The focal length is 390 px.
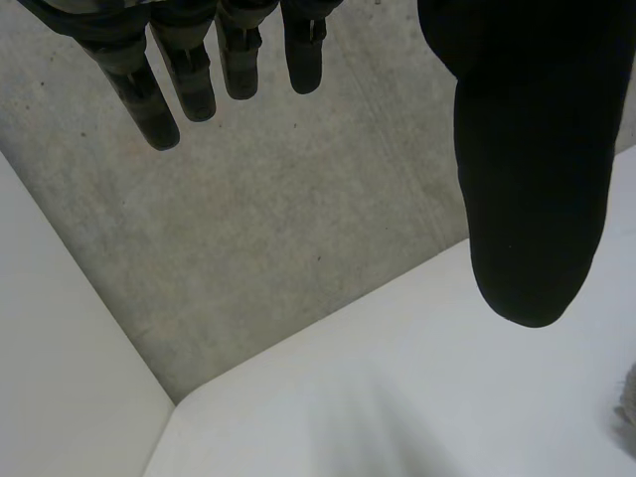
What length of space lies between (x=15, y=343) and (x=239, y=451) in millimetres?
296

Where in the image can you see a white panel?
(61, 329)

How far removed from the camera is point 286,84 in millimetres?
634

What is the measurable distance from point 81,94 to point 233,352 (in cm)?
49.3

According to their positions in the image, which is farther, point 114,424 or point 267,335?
point 267,335

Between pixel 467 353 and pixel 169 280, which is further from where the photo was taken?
pixel 169 280

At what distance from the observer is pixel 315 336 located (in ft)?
2.13

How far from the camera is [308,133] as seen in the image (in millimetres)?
651

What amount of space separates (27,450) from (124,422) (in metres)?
0.15

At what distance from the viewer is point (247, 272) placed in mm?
681

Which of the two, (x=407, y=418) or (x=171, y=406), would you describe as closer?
(x=407, y=418)

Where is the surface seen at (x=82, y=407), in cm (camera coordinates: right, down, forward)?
(-30.3, 21.4, 49.7)

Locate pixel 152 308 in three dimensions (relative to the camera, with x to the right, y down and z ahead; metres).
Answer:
(-0.290, 0.116, 0.678)

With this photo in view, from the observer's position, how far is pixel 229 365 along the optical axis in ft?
2.31

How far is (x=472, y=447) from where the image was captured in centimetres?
30.3

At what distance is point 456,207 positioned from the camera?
0.70 meters

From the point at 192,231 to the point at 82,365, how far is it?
0.25 metres

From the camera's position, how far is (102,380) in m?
0.56
